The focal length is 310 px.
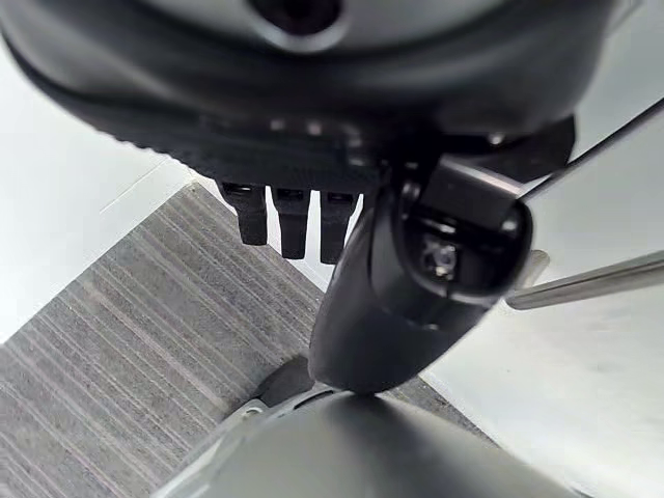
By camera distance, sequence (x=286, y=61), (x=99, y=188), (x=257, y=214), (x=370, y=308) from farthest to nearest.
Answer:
(x=99, y=188) > (x=257, y=214) > (x=370, y=308) > (x=286, y=61)

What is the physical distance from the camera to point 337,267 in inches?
3.09

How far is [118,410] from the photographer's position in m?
0.550

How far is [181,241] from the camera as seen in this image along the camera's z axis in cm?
62.3

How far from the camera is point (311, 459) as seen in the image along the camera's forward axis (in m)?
0.073

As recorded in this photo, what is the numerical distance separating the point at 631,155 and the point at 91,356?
2.438 ft

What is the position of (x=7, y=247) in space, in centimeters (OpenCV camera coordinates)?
(-47.0, -1.8, 42.9)

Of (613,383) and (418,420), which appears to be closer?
(418,420)

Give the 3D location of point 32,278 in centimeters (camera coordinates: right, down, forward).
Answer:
(-50.8, 3.0, 50.3)

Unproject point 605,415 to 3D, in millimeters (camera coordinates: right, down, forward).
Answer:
(197, 117, 233)

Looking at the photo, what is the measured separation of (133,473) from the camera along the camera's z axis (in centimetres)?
53.4

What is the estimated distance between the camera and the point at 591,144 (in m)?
0.085

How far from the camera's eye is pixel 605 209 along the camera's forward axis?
9.8cm

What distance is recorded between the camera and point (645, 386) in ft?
0.548

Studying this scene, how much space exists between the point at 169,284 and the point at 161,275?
0.080 ft

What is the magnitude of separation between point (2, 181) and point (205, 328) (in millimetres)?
352

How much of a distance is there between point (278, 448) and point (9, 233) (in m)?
0.562

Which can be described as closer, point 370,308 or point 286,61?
point 286,61

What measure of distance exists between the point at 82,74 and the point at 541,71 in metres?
0.066

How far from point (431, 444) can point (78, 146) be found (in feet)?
1.805

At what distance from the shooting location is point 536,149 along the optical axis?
0.173 ft

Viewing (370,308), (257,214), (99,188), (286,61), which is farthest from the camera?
(99,188)
